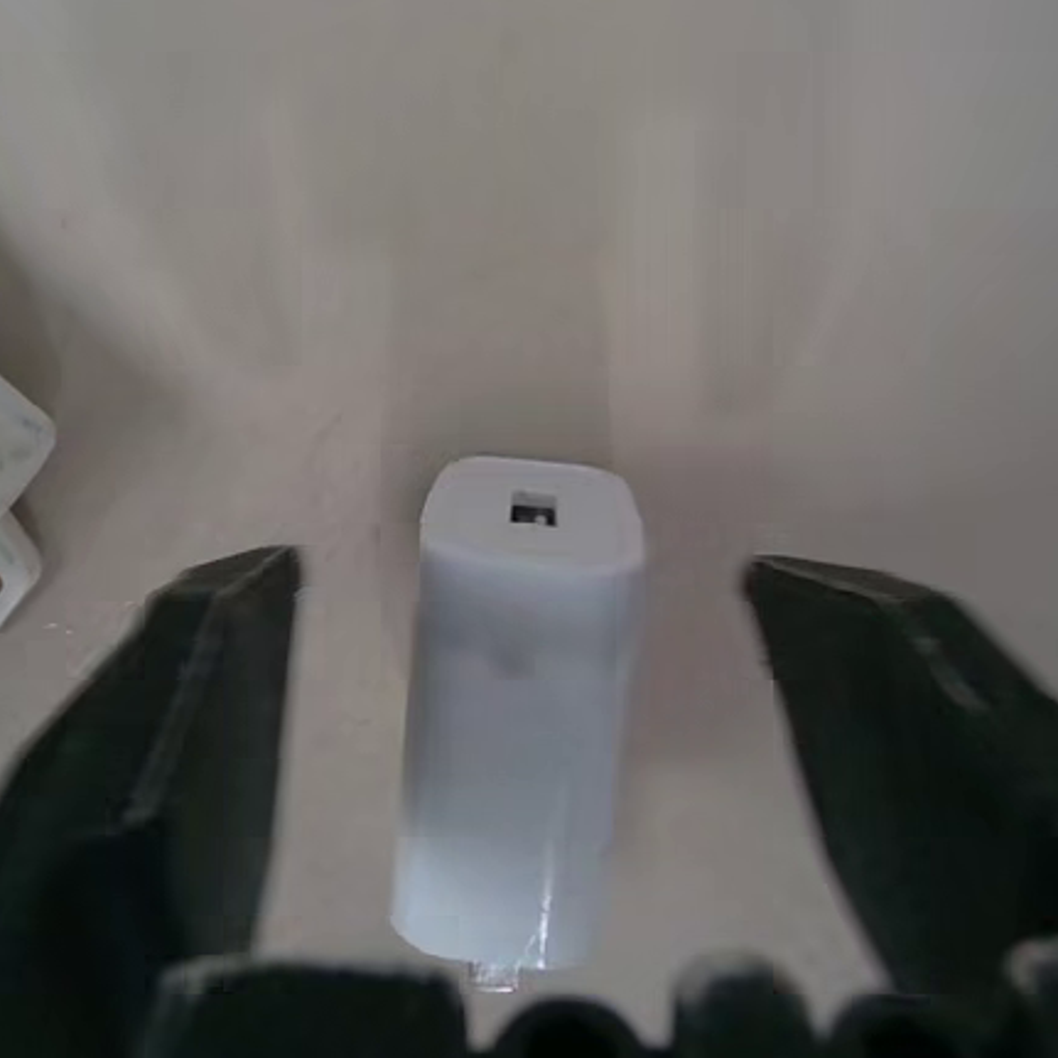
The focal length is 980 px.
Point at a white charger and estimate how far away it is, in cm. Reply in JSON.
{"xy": [533, 546], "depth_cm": 10.0}
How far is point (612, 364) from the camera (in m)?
0.118
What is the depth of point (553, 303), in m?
0.116
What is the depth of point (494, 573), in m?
0.097
